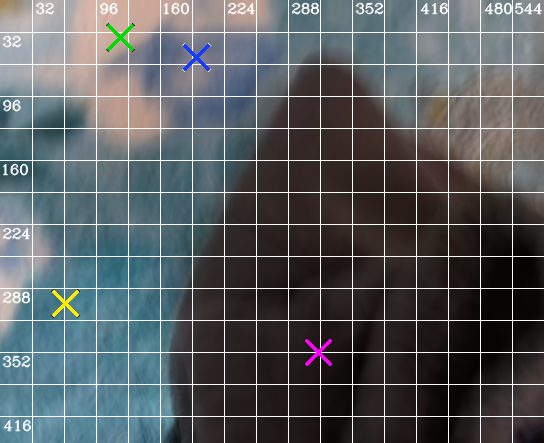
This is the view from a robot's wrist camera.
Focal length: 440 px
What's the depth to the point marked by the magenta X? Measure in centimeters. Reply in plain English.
I'd say 9.7 cm.

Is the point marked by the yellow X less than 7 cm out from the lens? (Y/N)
N

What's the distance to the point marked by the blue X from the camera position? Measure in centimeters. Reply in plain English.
That's 12.8 cm.

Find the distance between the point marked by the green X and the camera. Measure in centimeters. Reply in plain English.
11.7 cm or so.

